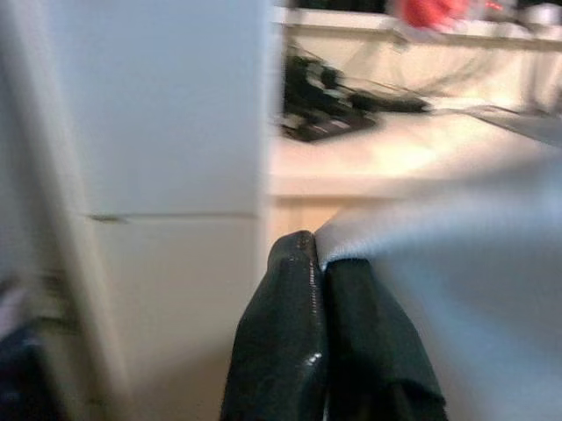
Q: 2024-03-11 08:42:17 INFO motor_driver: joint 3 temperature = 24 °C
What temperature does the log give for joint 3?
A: The log gives 24 °C for joint 3.
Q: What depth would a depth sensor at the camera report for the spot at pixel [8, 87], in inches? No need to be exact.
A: approx. 8 inches
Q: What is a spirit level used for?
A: It is used to check whether a surface is level or upright.
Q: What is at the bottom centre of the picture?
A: Black gripper fingers
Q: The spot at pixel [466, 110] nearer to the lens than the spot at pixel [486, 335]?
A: nope
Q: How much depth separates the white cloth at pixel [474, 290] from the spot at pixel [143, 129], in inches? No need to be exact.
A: approx. 6 inches
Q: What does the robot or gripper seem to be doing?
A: Holding up a pale, cloth-like item
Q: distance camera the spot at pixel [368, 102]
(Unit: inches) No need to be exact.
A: approx. 30 inches
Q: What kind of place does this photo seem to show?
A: It looks like an indoor room with a pale counter or desk along the wall.
